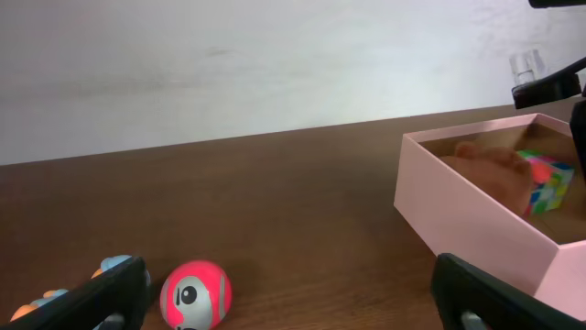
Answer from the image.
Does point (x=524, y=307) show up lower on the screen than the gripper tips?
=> Yep.
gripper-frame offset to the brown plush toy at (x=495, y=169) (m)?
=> right: 0.207 / down: 0.065 / forward: 0.201
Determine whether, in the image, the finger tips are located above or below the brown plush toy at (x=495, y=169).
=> Below.
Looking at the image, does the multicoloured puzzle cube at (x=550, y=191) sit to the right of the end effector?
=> Yep.
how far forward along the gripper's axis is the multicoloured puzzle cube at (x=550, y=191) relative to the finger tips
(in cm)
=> 21.4
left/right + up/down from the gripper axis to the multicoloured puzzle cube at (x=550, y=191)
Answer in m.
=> right: 0.288 / down: 0.099
